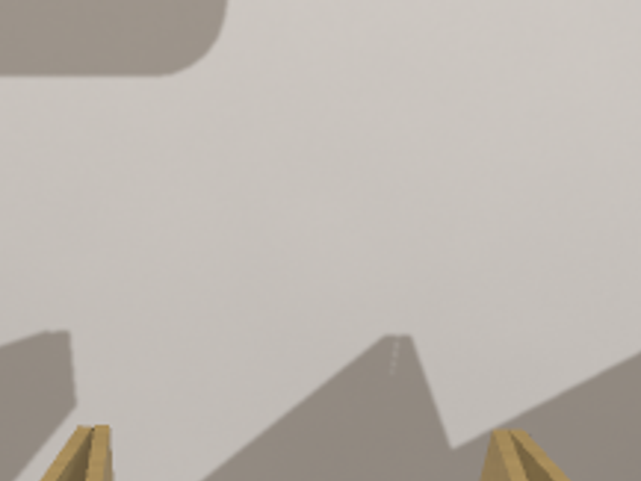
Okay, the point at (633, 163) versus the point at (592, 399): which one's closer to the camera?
point at (633, 163)

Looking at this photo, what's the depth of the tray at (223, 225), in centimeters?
12.0

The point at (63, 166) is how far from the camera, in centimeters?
11.4

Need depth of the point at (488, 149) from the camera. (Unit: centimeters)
11.8

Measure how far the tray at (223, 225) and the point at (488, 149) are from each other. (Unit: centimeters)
3.2

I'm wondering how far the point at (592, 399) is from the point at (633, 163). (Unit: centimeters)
3.7

